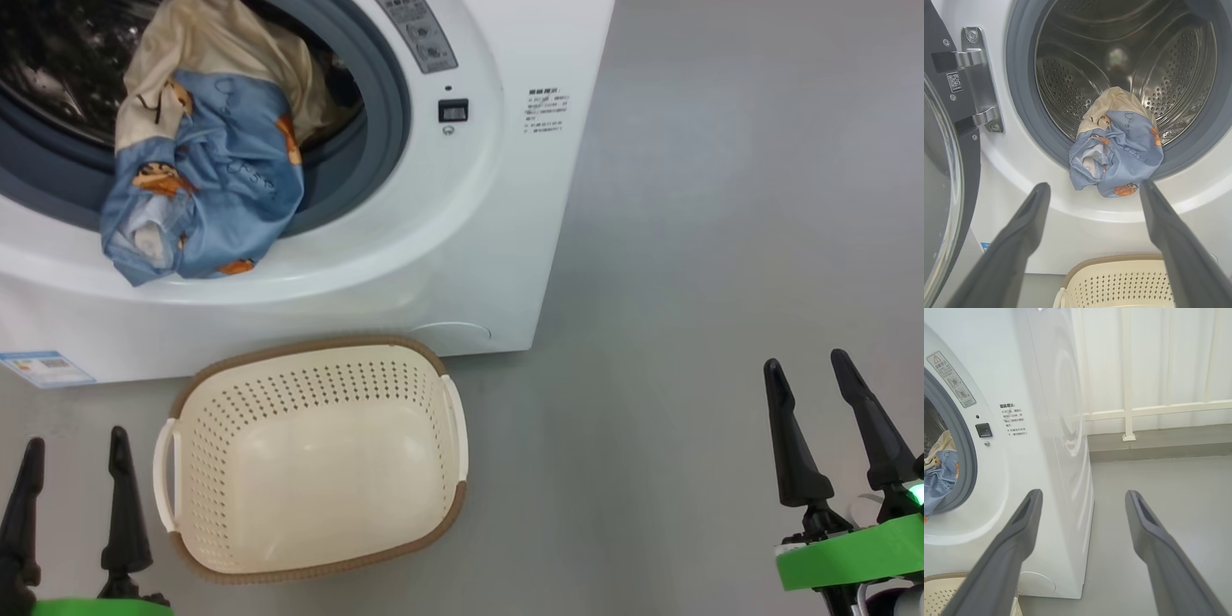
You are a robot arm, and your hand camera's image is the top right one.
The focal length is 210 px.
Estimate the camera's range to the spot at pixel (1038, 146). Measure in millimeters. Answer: Approximately 360 millimeters.
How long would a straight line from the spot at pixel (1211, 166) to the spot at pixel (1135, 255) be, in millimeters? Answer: Approximately 237 millimeters.
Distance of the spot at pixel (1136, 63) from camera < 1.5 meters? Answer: Yep.
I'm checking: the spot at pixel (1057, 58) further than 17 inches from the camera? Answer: Yep.
